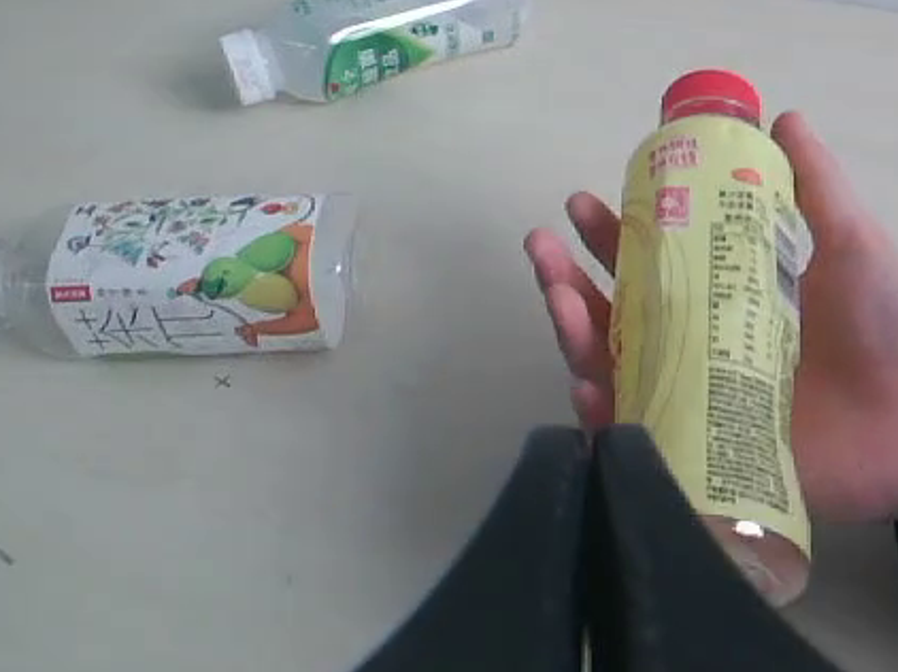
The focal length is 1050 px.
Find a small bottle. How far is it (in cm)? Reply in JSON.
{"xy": [177, 275], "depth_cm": 44.2}
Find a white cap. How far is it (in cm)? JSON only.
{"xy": [243, 45], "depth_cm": 57.3}
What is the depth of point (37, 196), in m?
0.56
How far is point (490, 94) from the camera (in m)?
0.61
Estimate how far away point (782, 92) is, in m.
0.61
